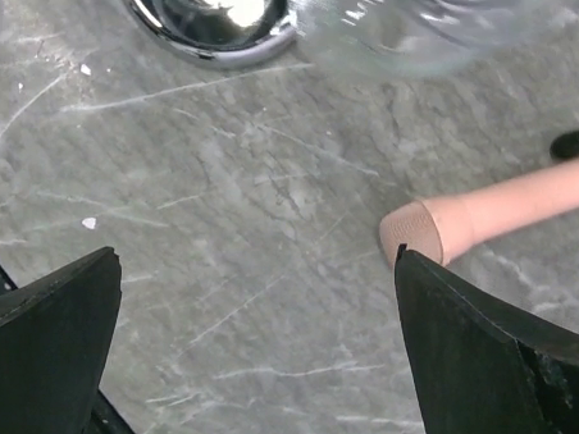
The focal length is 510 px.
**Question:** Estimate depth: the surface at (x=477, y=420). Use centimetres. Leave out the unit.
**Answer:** 9.0

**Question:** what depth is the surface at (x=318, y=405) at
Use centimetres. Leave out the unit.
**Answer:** 40.3

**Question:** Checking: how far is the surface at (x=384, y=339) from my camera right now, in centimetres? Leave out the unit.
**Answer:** 39.5

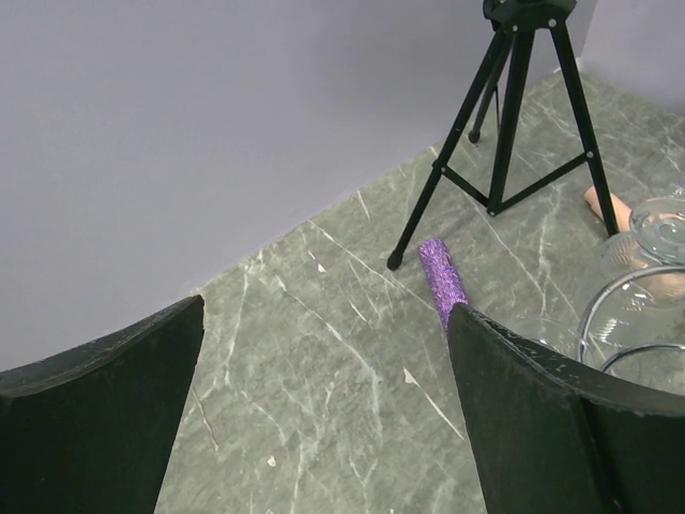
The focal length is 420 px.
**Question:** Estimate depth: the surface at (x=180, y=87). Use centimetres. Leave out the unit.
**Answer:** 42.8

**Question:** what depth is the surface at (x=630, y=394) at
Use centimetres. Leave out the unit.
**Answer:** 7.0

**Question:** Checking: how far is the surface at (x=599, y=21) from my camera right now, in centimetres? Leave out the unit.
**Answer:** 71.5

